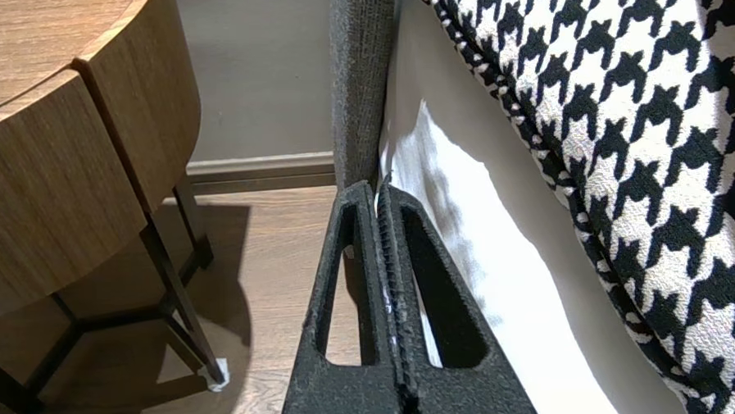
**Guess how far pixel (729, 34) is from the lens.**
approximately 21cm

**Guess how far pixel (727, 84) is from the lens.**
approximately 20cm

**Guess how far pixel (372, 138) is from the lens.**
approximately 52cm

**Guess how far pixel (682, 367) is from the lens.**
approximately 19cm

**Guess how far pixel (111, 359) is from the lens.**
approximately 82cm

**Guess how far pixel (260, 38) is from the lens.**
approximately 80cm

